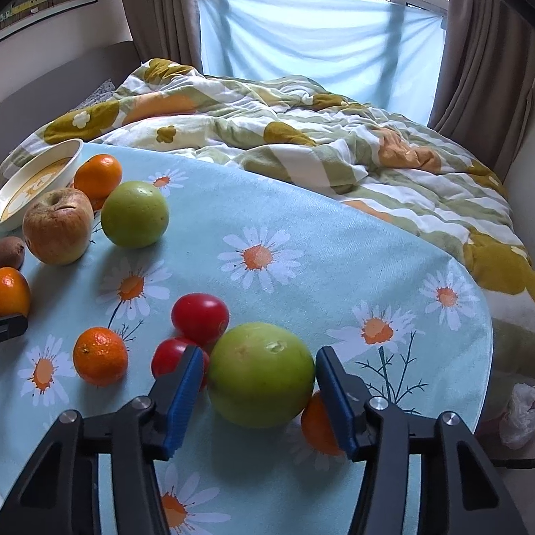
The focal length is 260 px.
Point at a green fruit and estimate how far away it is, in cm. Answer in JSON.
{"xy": [262, 370], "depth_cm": 10.0}
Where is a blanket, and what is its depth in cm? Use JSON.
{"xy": [365, 157], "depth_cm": 55.2}
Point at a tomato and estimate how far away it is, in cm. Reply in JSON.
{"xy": [199, 315], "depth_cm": 14.0}
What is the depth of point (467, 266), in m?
0.330
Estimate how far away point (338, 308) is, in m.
0.165
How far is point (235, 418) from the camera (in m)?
0.105
